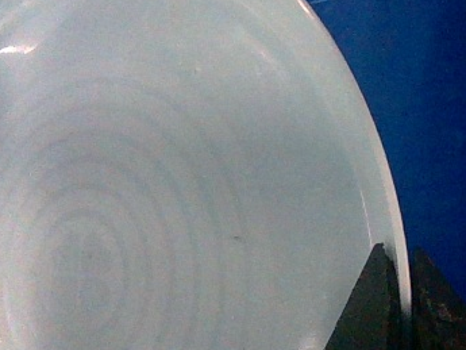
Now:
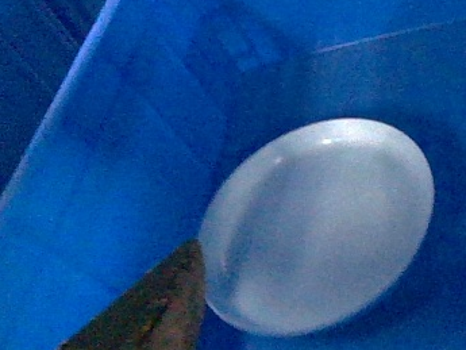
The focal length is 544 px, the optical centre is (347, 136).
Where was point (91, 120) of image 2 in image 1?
hidden
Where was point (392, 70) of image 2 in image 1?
[383, 27]
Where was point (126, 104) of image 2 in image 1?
hidden
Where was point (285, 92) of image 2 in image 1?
hidden
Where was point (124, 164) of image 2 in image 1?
hidden
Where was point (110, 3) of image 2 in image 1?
out of view
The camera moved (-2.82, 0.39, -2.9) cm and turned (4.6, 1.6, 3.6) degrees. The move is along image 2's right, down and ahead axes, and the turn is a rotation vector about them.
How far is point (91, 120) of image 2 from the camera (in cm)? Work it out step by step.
In image 1: hidden, so can't triangulate
Estimated depth ≈ 35.1 cm
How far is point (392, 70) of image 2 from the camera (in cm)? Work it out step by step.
In image 1: (383, 27)
Lens distortion: small
Corrected for the turn = (383, 27) rotated by (-4.6, -1.6, -3.6) degrees = (362, 70)
Shift in x = 362 − 392 = -30 px
Pixels from centre = 362 − 347 = 15 px
Depth = (focal length × move right − pixels from centre × move ahead) ÷ shift = (544 × (-2.82) − 15 × (-2.9)) ÷ (-30) = (-1534.08 − (-43.5)) ÷ (-30) = -1490.58 ÷ (-30) = 49.7 cm
